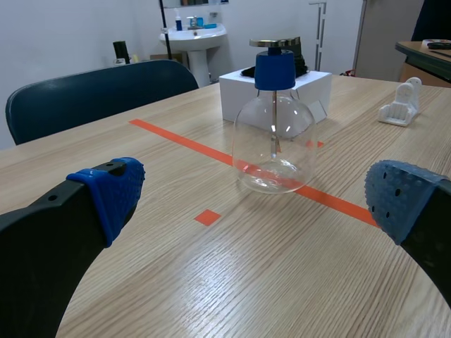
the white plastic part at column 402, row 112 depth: 45.1 cm
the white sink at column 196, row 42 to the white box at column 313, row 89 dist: 202.0 cm
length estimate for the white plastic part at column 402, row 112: 8.8 cm
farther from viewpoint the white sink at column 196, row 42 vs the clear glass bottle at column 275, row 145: the white sink
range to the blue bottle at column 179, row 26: 236.3 cm
